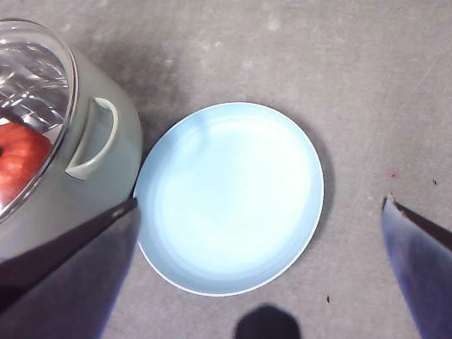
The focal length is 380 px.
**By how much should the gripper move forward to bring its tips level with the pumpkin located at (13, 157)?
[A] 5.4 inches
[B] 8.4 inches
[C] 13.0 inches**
B

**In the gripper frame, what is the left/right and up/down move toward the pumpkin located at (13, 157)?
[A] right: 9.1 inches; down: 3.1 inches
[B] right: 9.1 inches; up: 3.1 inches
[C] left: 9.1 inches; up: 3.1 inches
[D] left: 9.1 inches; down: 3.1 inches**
D

